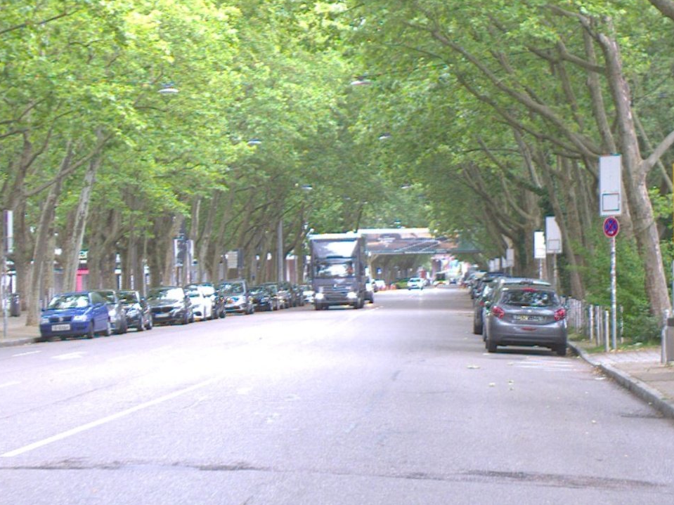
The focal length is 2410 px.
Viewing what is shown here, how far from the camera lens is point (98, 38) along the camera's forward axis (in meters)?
68.6

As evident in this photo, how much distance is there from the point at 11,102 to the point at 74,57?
3.00 metres

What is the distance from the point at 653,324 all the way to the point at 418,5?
12.8m

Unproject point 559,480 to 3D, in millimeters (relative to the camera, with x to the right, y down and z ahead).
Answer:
(1687, 1724, 18370)

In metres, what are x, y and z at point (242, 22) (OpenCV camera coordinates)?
(-3.04, -7.35, 77.51)

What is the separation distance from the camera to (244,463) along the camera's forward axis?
18616mm

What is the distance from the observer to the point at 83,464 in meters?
18.6

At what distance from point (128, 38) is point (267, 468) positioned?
165 feet

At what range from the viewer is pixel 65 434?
22.5 metres

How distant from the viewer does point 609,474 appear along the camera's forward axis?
19.3 metres

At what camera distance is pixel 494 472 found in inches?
745

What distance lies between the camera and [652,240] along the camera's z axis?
57.5 meters

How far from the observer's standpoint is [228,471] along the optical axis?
18.0 m

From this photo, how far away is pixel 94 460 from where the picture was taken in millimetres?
19238

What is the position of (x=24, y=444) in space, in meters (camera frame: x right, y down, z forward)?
(-2.76, 1.69, 21.23)
